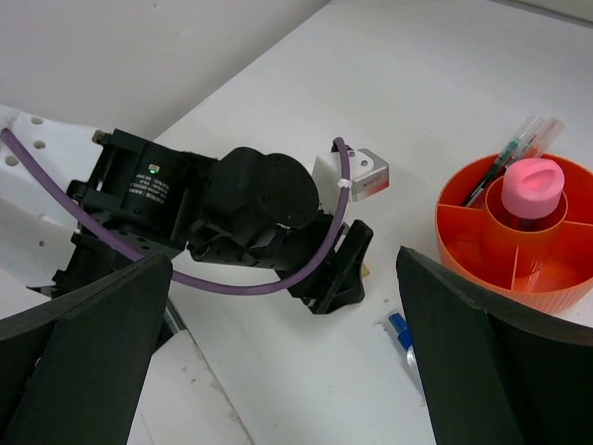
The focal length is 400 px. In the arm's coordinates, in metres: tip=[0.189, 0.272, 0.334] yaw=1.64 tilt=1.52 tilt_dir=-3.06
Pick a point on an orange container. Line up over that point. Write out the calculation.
Orange container: at (545, 269)
Where the gripper would land: (391, 407)
Error right in the picture ≈ 0.169 m
Error up in the picture ≈ 0.108 m
Picture right, in the arm's axes = (cos(yaw), sin(yaw)) = (cos(1.64), sin(1.64)) = (-0.069, 0.998)
Picture up, in the arm's axes = (-sin(yaw), cos(yaw)) = (-0.998, -0.069)
Move = error right × picture right + error up × picture up = 0.169 × (-0.069, 0.998) + 0.108 × (-0.998, -0.069) = (-0.119, 0.161) m
New position = tip + move = (0.189, 0.272) + (-0.119, 0.161) = (0.070, 0.433) m
Length of the move = √((-0.119)² + 0.161²) = 0.200 m
Lined up to begin with (within 0.02 m)? 0.200 ≥ 0.02, so no
